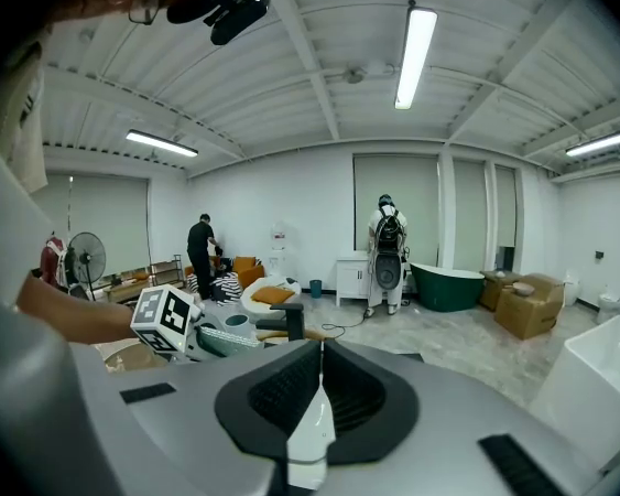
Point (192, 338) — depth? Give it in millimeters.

244 millimeters

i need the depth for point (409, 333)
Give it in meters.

1.624 meters

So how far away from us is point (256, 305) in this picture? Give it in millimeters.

2177 millimeters

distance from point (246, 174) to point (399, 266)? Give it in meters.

3.415 meters

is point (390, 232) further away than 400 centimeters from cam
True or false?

False

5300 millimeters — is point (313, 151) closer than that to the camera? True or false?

True

